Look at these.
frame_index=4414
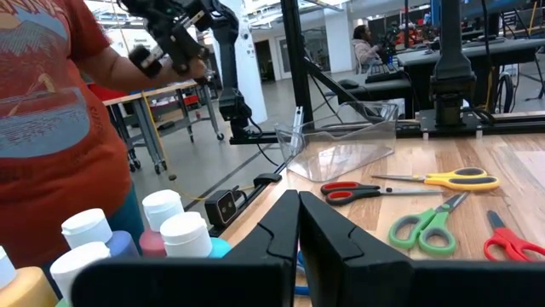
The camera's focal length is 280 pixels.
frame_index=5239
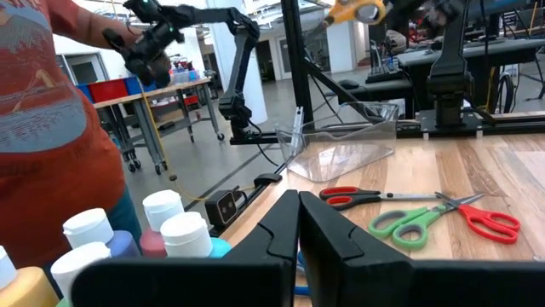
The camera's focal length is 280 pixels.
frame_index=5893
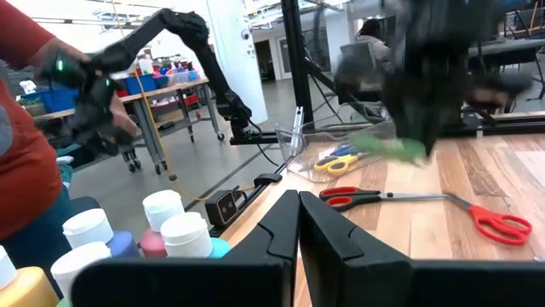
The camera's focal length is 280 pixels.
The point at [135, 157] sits 334 centimetres from the camera.
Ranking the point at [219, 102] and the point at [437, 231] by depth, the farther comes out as the point at [219, 102].
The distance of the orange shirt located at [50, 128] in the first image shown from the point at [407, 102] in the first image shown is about 118 centimetres.
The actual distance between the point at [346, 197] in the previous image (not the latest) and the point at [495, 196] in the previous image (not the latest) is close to 22 centimetres.
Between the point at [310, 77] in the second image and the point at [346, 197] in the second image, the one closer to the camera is the point at [346, 197] in the second image.
